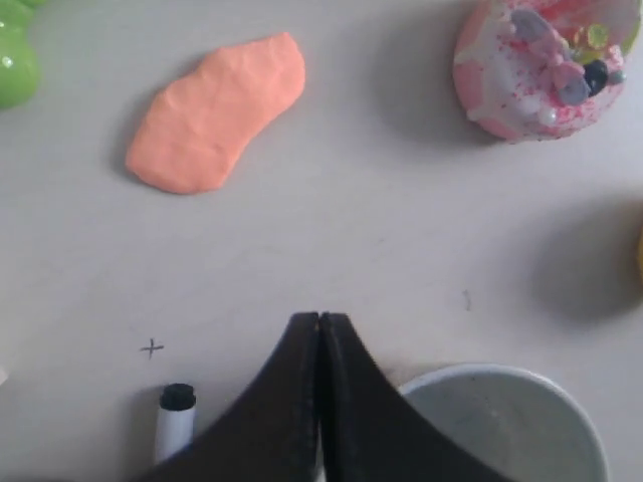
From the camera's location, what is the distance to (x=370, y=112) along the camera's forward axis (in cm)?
22.5

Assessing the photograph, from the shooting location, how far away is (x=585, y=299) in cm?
25.5

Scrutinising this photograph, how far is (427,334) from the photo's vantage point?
0.796 ft

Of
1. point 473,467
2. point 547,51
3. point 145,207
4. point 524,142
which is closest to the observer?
point 473,467

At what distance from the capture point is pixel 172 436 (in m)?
0.21

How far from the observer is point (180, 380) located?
224 mm

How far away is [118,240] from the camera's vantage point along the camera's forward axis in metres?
0.21

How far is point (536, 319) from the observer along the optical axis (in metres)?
0.25

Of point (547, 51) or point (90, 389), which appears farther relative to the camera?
point (90, 389)

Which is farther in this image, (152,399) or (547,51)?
(152,399)

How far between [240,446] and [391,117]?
18.4cm

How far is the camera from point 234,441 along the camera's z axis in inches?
2.62

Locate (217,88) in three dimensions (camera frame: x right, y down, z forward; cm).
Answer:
(-4.2, -5.3, 20.2)

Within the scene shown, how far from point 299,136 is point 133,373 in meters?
0.13

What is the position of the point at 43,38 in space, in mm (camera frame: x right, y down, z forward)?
(-110, -72, 200)

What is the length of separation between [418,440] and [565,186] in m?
0.21

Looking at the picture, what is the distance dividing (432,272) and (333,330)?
14.5cm

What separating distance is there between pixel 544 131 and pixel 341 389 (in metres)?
0.16

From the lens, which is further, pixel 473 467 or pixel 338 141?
pixel 338 141

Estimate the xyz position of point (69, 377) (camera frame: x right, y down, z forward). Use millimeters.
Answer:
(-108, 69, 216)

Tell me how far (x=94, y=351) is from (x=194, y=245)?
6.3 centimetres

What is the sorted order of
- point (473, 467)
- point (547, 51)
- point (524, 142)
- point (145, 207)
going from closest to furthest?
point (473, 467) → point (547, 51) → point (145, 207) → point (524, 142)

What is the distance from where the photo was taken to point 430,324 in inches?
9.54
